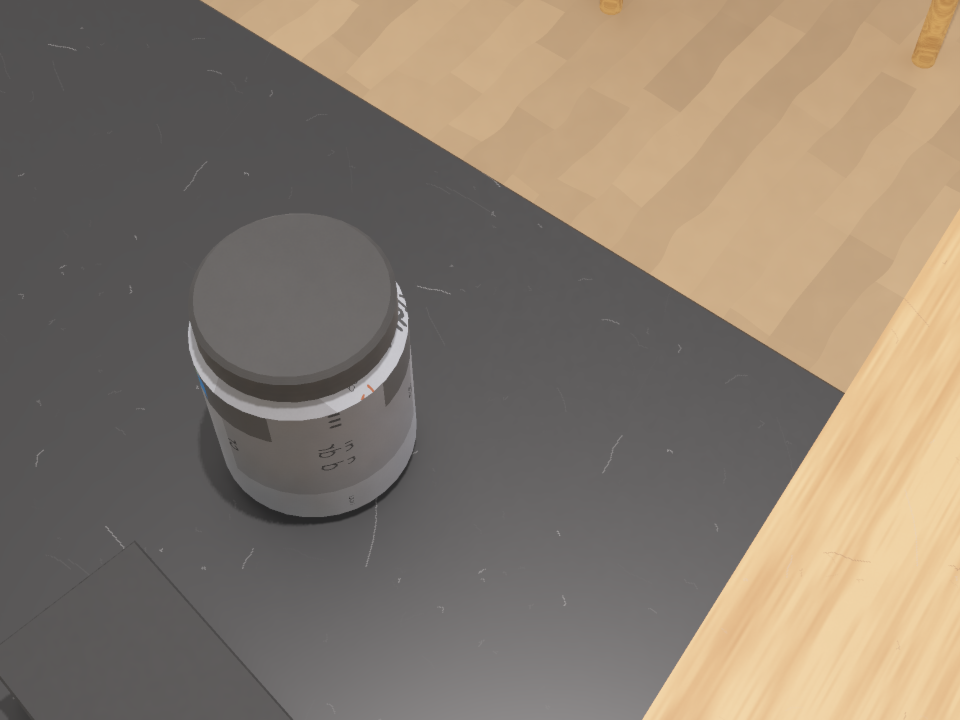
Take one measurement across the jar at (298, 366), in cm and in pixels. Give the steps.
Real span ≈ 7.3 cm
Edge pixels: (205, 397), (408, 331)
Span in the image = √((408 − 205)² + (397 − 331)²) = 213 px
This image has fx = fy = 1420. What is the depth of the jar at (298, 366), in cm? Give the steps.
Distance from the camera = focal length × real span ÷ span in the image = 1420 × 7.3 ÷ 213 = 48.7 cm
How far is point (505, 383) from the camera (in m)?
0.577
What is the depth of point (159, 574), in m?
0.488
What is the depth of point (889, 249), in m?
1.555
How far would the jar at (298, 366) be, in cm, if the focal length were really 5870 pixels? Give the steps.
Distance from the camera = focal length × real span ÷ span in the image = 5870 × 7.3 ÷ 213 = 201.2 cm
